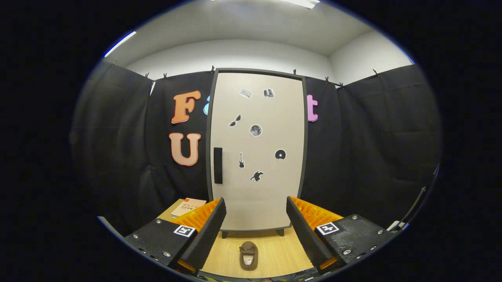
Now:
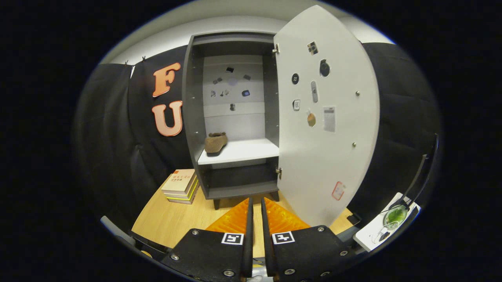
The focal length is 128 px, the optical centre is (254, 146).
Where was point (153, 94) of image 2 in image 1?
[172, 120]
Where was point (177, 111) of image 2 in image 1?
[194, 144]
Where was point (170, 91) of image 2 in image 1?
[188, 121]
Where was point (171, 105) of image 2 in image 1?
[188, 136]
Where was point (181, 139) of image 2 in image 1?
[195, 170]
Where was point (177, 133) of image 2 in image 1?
[191, 164]
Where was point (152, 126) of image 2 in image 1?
[167, 151]
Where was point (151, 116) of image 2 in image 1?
[168, 142]
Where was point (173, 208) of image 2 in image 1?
hidden
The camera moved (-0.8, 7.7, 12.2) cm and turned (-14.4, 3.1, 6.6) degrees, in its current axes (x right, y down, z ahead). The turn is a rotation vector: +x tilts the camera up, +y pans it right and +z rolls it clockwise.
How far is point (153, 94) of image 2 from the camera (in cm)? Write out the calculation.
Match in image 1: (172, 120)
Lens distortion: too large to triangulate
Depth by eye ~ 65.3 cm
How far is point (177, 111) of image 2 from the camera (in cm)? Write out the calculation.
Match in image 1: (194, 144)
Lens distortion: too large to triangulate
Depth by eye ~ 73.5 cm
